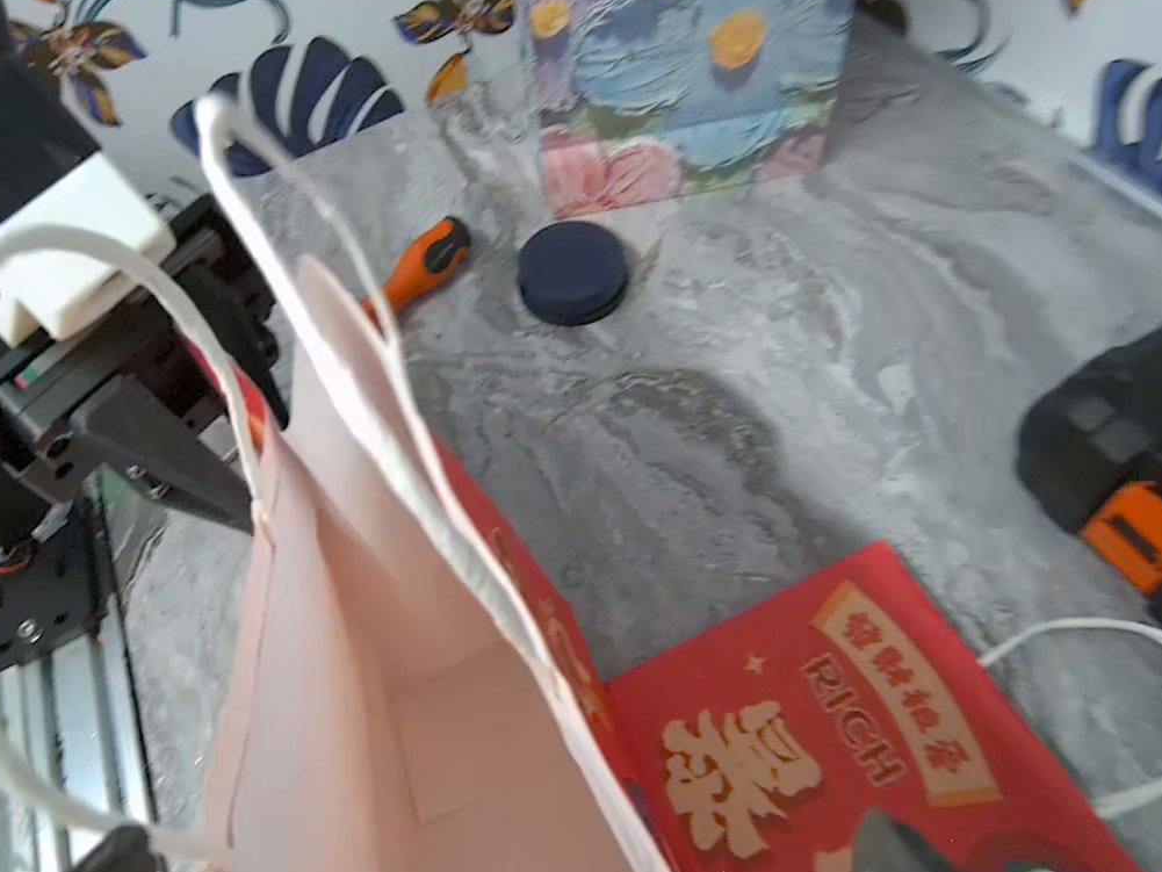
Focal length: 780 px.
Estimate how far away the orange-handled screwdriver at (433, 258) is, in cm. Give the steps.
True span ≈ 7.9 cm
Endpoints: (384, 295), (468, 232)
Span in the image = √((468 − 384)² + (295 − 232)²) = 105 px
Distance = focal length × true span ÷ span in the image = 780 × 7.9 ÷ 105 = 58.7 cm
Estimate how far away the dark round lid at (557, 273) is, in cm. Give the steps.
True span ≈ 7.8 cm
Endpoints: (518, 273), (627, 273)
Span in the image = 627 − 518 = 109 px
Distance = focal length × true span ÷ span in the image = 780 × 7.8 ÷ 109 = 55.8 cm
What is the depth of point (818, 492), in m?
0.455
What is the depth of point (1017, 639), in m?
0.392
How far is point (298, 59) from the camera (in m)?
0.725
